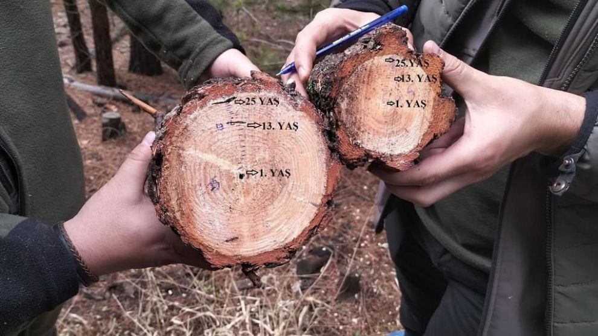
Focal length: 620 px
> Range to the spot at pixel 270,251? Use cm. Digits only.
50.7
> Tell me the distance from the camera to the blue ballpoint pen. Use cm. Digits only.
63.3
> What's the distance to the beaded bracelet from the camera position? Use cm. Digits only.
51.1
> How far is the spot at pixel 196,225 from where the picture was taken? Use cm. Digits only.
49.7
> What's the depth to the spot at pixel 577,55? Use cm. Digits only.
53.8
